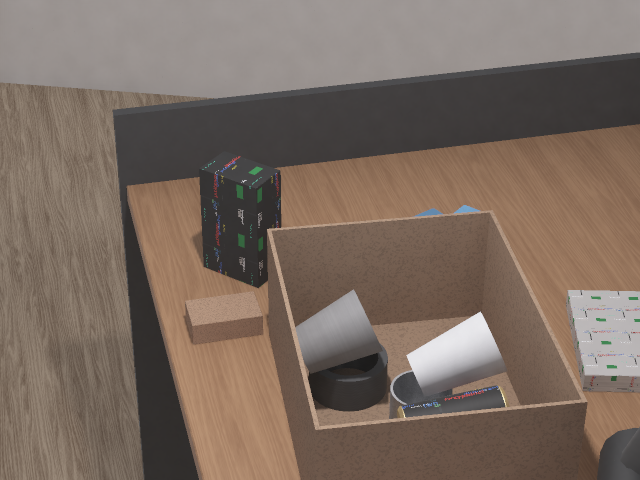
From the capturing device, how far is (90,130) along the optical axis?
4257 millimetres

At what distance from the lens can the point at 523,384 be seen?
5.885ft

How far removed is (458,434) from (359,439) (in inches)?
4.32

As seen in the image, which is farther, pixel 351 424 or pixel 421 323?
pixel 421 323

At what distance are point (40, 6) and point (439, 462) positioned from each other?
3095 millimetres

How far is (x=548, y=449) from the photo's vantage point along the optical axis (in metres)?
1.590

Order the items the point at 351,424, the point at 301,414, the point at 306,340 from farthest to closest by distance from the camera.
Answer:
the point at 306,340 > the point at 301,414 > the point at 351,424

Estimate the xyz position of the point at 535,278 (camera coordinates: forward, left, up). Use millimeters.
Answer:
(2058, -309, -55)

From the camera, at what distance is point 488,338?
1.660 metres

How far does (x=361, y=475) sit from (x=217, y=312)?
43.8cm

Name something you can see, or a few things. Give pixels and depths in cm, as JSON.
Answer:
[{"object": "box", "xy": [238, 216], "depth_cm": 198.8}]

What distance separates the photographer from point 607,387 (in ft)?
6.033

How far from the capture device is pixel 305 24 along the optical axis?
4.252m

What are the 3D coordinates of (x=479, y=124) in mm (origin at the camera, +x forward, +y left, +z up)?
(2370, -264, 191)

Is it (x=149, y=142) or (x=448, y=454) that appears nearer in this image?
(x=448, y=454)

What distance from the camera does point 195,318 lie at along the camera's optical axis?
1919 mm

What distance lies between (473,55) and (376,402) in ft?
8.373

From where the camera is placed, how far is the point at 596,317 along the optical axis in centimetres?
193.3
